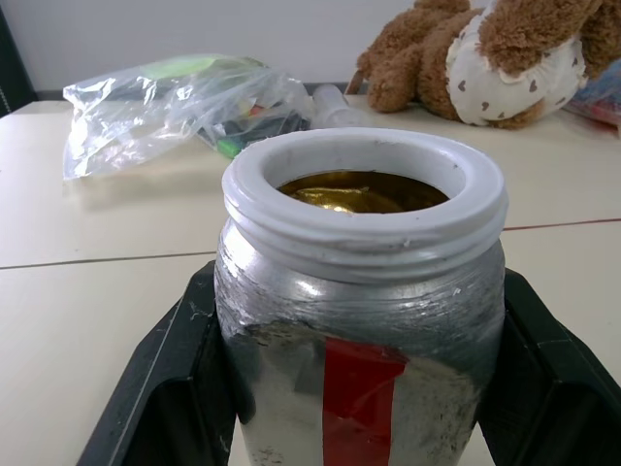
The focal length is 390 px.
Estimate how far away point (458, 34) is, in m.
0.396
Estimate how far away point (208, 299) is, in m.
0.069
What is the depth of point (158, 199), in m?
0.295
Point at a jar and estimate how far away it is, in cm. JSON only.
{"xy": [361, 319], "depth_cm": 5.4}
